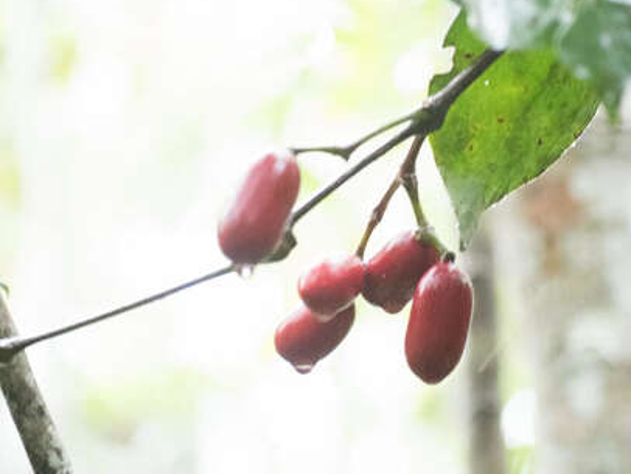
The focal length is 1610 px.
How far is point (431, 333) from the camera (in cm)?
22.6
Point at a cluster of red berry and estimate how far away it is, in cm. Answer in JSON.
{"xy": [352, 280], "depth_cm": 22.6}
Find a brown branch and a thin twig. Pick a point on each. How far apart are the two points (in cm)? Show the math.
Brown branch: pixel (389, 195), depth ≈ 22.9 cm
Thin twig: pixel (415, 125), depth ≈ 20.9 cm
Offset in the image plane ≈ 1.0 cm
Depth offset = 22.9 - 20.9 = 2.0 cm
Total distance = sqrt(offset in the image plane^2 + depth offset^2) = sqrt(1.0^2 + 2.0^2) = 2.2 cm
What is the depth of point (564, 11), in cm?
17.8
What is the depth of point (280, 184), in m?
0.21
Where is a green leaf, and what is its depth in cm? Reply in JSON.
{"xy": [504, 123], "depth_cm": 24.4}
